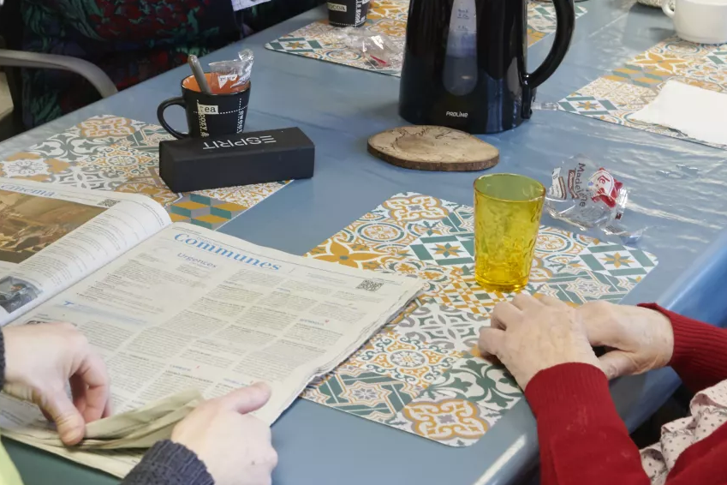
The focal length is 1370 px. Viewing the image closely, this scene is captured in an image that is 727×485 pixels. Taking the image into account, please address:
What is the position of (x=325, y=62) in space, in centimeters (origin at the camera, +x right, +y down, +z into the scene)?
(-6, -27, 202)

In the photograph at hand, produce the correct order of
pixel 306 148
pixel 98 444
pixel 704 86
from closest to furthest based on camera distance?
pixel 98 444 → pixel 306 148 → pixel 704 86

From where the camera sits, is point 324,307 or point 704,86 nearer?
point 324,307

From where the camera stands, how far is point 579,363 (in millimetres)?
1196

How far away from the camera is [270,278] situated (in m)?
1.37

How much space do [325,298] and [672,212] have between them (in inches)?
18.7

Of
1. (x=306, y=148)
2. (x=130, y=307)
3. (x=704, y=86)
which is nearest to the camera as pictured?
(x=130, y=307)

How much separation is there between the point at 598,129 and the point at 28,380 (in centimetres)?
95

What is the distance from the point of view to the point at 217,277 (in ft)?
4.48

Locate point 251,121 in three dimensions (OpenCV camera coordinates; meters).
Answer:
(-0.15, -0.16, 1.78)

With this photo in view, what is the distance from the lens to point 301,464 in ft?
3.61

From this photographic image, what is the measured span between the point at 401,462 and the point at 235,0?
1184 millimetres

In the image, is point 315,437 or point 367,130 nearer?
point 315,437

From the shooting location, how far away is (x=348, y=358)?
125cm

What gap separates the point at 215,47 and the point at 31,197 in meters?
0.88

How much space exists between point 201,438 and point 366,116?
85cm

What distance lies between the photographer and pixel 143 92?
6.13ft

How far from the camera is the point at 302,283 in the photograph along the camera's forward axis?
53.7 inches

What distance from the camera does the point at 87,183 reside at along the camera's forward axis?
159 cm

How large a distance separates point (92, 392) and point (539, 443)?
376 mm

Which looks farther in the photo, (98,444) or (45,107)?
(45,107)

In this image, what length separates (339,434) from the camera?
114 cm

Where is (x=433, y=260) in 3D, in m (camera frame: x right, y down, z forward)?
(0.07, 0.02, 1.43)
